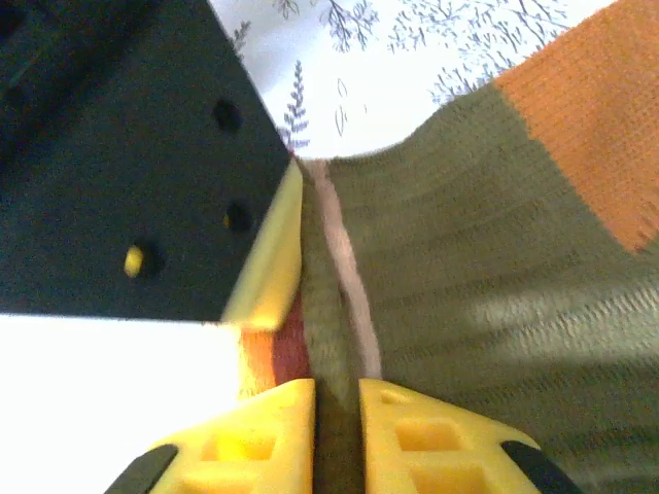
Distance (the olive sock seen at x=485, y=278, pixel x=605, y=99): 5.0cm
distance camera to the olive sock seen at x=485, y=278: 9.6cm
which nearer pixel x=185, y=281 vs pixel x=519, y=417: pixel x=185, y=281
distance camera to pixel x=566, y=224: 9.2cm
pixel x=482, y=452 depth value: 6.1cm
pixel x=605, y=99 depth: 9.2cm
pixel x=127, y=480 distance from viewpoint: 5.5cm
